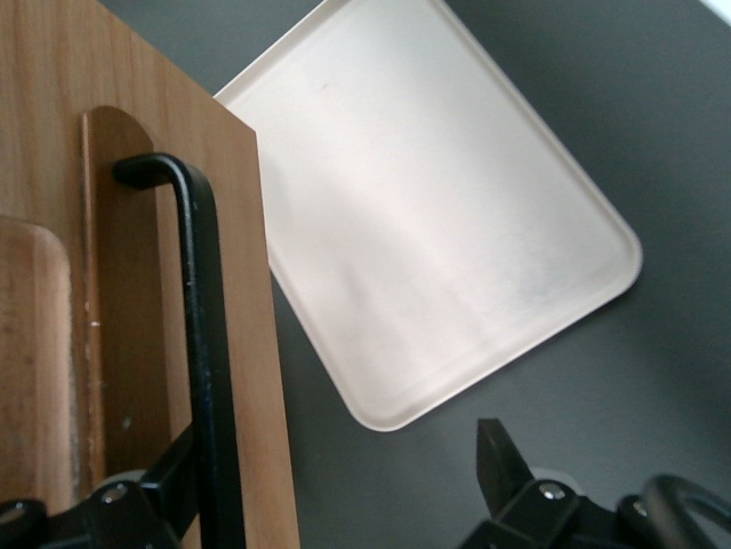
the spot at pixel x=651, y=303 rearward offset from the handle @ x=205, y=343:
21.3 centimeters
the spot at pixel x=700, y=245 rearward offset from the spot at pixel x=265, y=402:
12.3 centimeters
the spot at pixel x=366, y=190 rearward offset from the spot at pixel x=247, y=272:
19.5 centimeters
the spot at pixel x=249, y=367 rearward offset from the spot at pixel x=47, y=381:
7.4 centimeters
